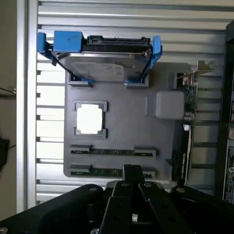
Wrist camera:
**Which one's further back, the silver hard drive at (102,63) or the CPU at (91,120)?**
The CPU

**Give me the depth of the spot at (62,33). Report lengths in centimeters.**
About 18.0 centimeters

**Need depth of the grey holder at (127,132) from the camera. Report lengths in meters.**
About 0.337 meters

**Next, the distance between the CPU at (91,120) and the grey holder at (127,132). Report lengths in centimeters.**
About 6.7 centimeters

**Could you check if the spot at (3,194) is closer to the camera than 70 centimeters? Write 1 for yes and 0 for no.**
0

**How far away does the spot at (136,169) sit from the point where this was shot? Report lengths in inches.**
About 5.6 inches

